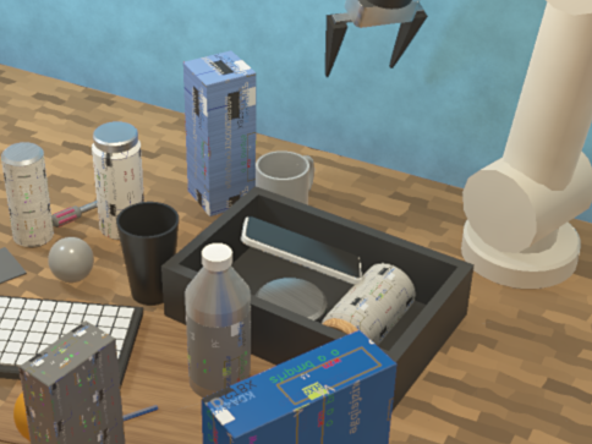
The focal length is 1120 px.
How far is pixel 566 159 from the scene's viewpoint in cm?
131.3

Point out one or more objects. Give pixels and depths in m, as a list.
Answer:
- phone (301,250): 1.298 m
- jar (116,173): 1.386 m
- screwdriver (71,214): 1.474 m
- ball (71,259): 1.343 m

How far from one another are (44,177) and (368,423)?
583 mm

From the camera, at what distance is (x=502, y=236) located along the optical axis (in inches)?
54.00

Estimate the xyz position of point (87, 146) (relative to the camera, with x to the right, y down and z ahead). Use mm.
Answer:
(-310, -113, 1643)

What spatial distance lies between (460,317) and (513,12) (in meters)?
0.41

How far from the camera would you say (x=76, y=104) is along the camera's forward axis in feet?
5.72

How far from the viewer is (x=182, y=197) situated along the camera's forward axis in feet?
5.05

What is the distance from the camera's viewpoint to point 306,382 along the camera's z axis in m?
0.98

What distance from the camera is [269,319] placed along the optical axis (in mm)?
1232

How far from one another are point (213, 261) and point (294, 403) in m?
0.22

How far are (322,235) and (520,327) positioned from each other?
0.26 meters

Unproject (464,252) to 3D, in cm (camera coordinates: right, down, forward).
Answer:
(21.2, 3.9, 143.3)

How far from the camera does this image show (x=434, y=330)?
1.25 m

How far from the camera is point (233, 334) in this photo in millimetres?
1166

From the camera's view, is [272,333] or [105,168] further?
[105,168]
